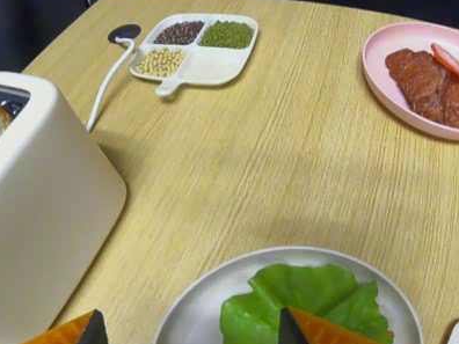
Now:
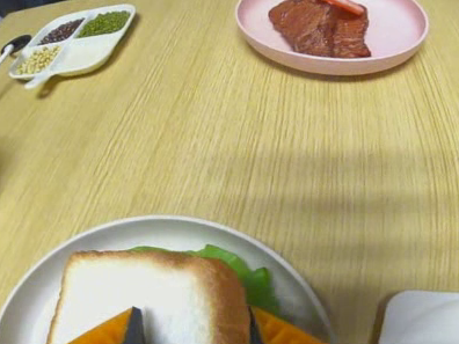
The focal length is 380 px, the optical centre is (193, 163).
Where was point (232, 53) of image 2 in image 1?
[353, 95]
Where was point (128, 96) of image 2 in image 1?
[260, 120]
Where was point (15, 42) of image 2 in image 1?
[125, 31]
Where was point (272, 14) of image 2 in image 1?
[390, 61]
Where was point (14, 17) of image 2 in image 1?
[114, 0]
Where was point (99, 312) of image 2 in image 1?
hidden
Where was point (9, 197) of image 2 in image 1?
[146, 202]
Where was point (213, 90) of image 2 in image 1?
[340, 129]
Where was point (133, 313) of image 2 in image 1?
hidden
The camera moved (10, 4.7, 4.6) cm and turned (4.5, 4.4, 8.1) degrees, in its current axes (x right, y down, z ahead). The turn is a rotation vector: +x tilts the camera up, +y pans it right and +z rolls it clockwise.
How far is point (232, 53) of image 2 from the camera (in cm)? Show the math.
Match in image 1: (353, 95)
Lens distortion: too large to triangulate
Estimated depth ≈ 37.7 cm
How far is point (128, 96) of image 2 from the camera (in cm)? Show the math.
Match in image 1: (260, 120)
Lens distortion: too large to triangulate
Estimated depth ≈ 36.9 cm
